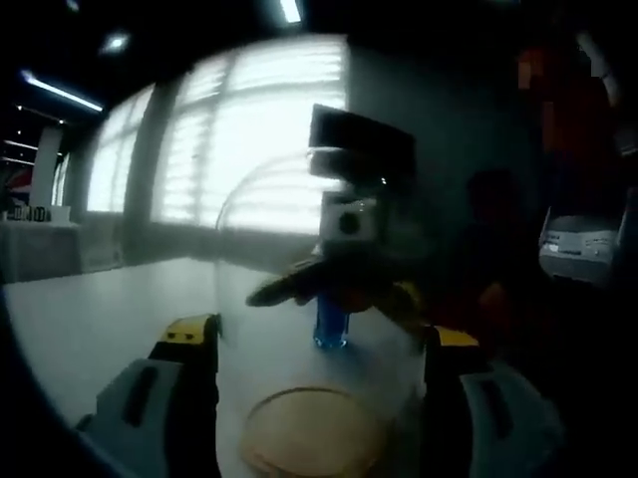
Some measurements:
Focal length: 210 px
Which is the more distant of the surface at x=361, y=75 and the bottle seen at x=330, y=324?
the surface at x=361, y=75

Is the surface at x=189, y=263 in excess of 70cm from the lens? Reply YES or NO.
YES

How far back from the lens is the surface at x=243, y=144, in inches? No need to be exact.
56in

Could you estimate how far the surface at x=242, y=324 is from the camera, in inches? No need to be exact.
17in

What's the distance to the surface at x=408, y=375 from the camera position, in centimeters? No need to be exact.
27cm

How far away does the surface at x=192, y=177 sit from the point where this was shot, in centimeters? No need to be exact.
146cm

